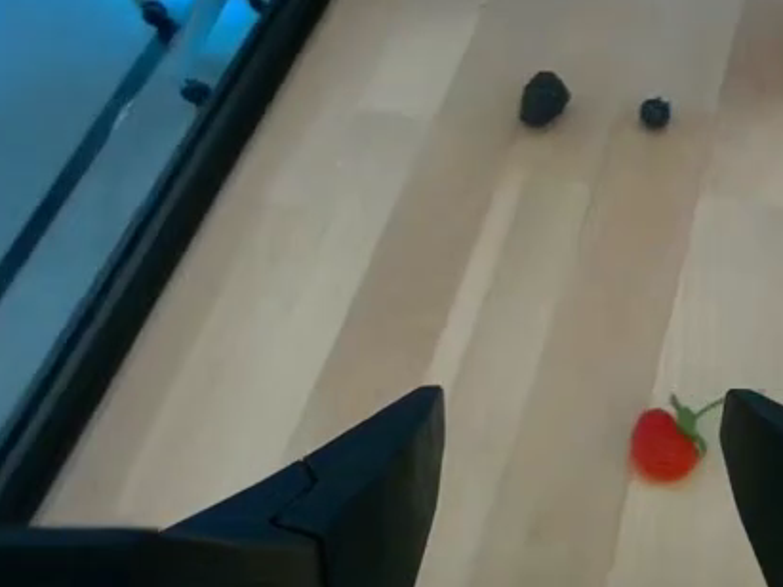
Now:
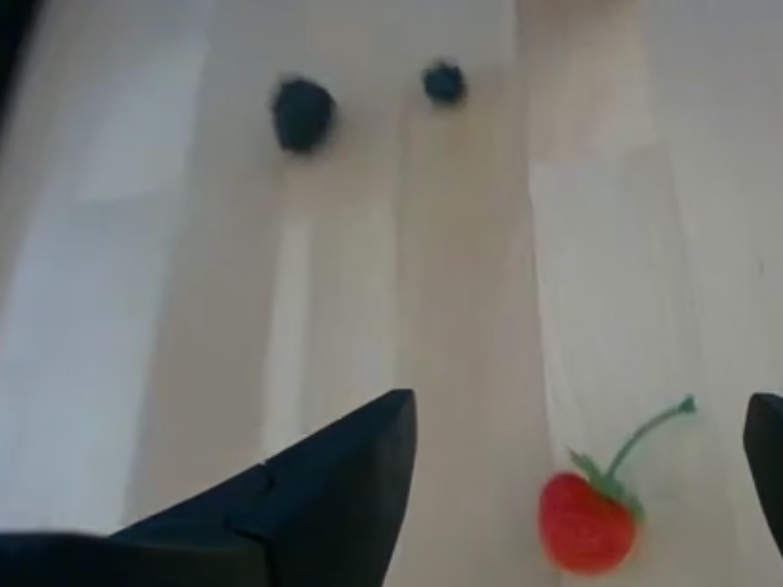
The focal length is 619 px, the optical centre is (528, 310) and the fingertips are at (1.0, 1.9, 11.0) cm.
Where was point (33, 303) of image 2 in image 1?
[301, 173]
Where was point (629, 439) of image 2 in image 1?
[713, 402]
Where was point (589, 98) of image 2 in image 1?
[763, 158]
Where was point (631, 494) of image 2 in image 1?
[702, 437]
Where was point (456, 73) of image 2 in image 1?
[666, 107]
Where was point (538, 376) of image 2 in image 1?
[660, 340]
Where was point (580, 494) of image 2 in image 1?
[666, 427]
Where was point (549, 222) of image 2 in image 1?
[703, 237]
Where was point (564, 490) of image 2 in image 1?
[656, 421]
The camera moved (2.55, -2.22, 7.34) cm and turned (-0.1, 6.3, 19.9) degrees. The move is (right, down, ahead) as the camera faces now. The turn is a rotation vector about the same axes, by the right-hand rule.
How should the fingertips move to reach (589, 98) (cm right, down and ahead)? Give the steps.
In image 1: (763, 158)
Lens distortion: small
Corrected for the turn = (763, 158) rotated by (0.1, -6.3, -19.9) degrees = (626, 104)
Parallax in x = 626 − 589 = 37 px
Pixels from centre = 626 − 528 = 98 px
Depth = (focal length × move right − pixels from centre × move ahead) / parallax = (619 × 2.55 − 98 × 7.34) / 37 = (1578.45 − 719.32) / 37 = 859.13 / 37 = 23.2 cm
Right of the camera = (x − centre x) × depth / focal length = (589 − 528) × 23.2 / 619 = 2.3 cm
Down from the camera = (y − centre y) × depth / focal length = (98 − 310) × 23.2 / 619 = -7.9 cm
From the fingertips = (right, down, depth) − fingertips = (2.3, -7.9, 23.2) − (1.0, 1.9, 11.0) = (1.3, -9.8, 12.2) cm
Is that point where the fingertips would close? no
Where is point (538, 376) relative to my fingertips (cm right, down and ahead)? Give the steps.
In image 1: (660, 340)
Lens distortion: small
Corrected for the turn = (660, 340) rotated by (0.1, -6.3, -19.9) degrees = (594, 304)
Parallax in y = 304 − 376 = -72 px
Pixels from centre = 304 − 310 = -6 px
Depth = (focal length × move down − pixels from centre × move ahead) / parallax = (619 × (-2.22) − (-6) × 7.34) / (-72) = (-1374.18 − (-44.04)) / (-72) = -1330.14 / (-72) = 18.5 cm
Right of the camera = (x − centre x) × depth / focal length = (538 − 528) × 18.5 / 619 = 0.3 cm
Down from the camera = (y − centre y) × depth / focal length = (376 − 310) × 18.5 / 619 = 2.0 cm
From the fingertips = (right, down, depth) − fingertips = (0.3, 2.0, 18.5) − (1.0, 1.9, 11.0) = (-0.7, 0.1, 7.5) cm
Is that point where the fingertips would close? no
